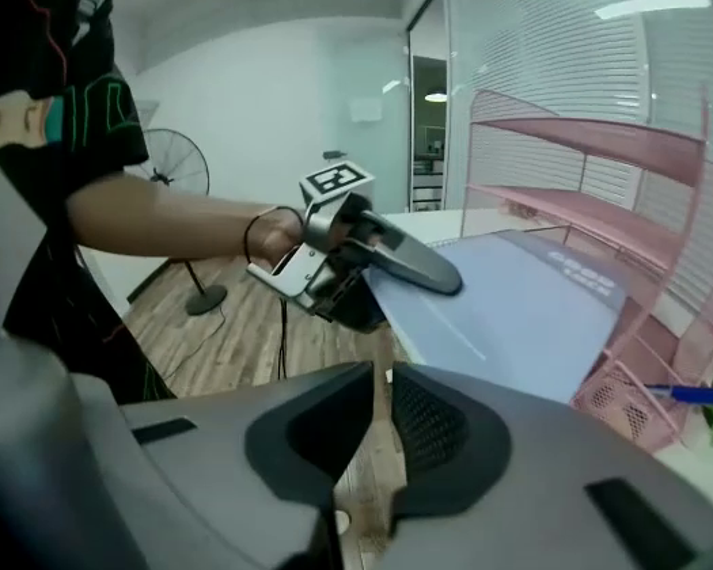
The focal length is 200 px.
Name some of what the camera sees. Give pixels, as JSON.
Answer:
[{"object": "cover", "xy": [520, 301]}]

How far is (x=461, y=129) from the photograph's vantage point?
899 mm

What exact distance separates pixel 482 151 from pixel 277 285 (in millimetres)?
1131

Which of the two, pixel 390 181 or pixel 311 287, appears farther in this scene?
pixel 390 181

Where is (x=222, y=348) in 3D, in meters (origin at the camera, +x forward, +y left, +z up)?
(1.351, 0.966, -0.460)

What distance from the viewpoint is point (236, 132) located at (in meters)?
1.691

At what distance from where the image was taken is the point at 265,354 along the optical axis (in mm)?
1273

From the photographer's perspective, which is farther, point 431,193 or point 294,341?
point 431,193

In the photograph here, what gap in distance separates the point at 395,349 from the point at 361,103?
7.133 feet

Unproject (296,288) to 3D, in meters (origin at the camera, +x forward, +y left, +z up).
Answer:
(0.168, 0.049, -0.003)

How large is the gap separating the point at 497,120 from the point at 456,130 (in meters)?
1.188

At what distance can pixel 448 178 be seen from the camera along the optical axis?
3.857 ft

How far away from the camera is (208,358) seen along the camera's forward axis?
1279mm

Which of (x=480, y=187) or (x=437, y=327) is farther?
(x=480, y=187)

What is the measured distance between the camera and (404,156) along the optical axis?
6.084 feet

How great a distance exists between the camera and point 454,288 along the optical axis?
15.1 centimetres

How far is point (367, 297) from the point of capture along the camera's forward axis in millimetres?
199

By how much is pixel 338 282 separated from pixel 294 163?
217.7 centimetres
